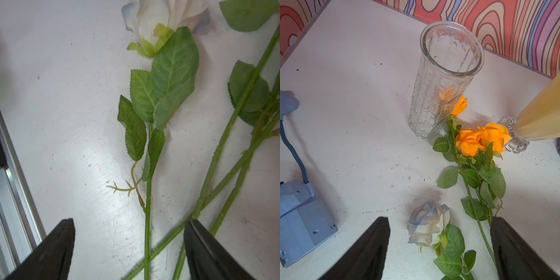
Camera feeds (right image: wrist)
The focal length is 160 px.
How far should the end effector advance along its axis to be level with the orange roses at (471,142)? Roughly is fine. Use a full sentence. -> Along where the gripper points, the separation between its tips and the orange roses at (471,142) is 21 cm.
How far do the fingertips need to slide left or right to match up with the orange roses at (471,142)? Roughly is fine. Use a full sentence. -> With respect to the gripper tips, the lateral displacement of the orange roses at (471,142) is 7 cm to the right.
